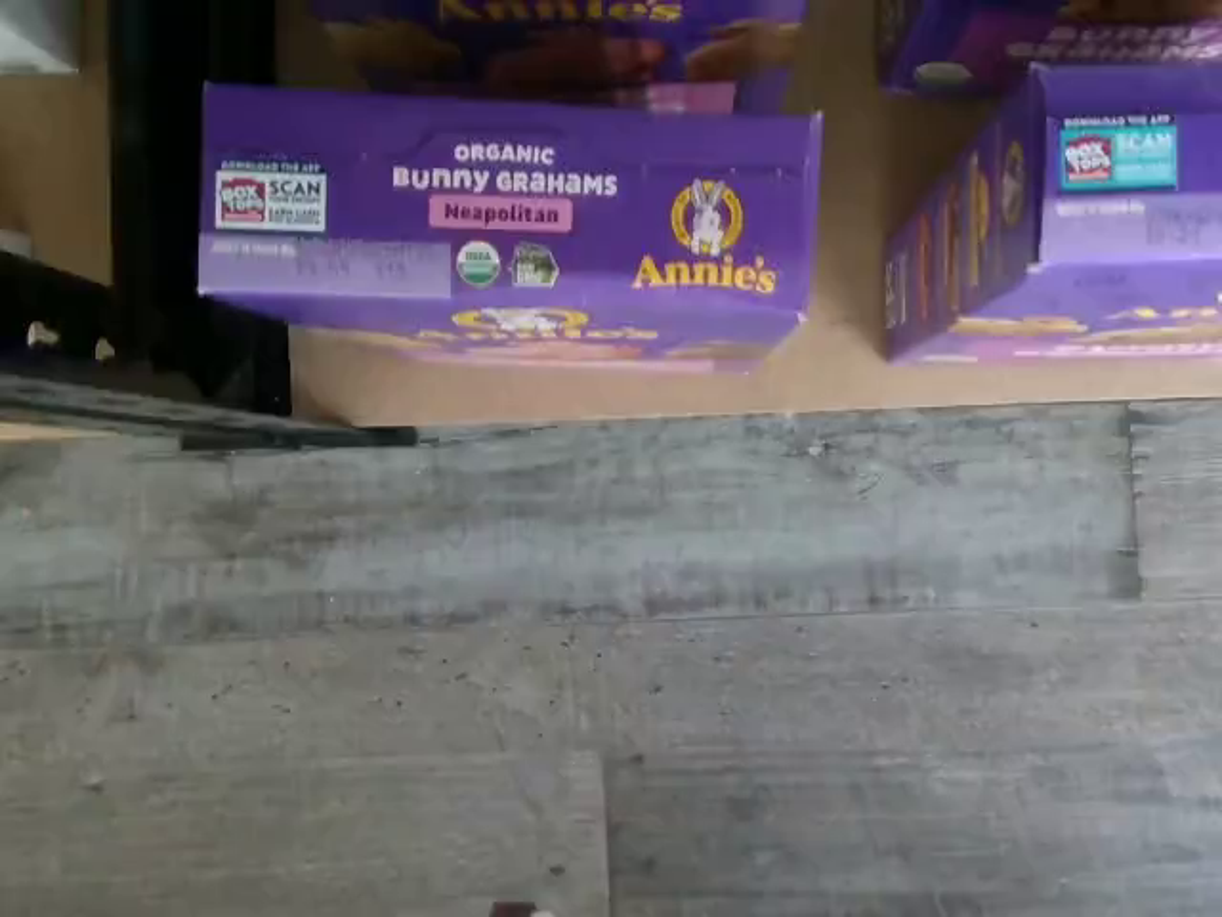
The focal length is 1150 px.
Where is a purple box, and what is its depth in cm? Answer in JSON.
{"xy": [472, 230], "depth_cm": 25.4}
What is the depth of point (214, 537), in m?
0.538
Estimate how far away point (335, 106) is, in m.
0.255
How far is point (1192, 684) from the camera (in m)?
0.507
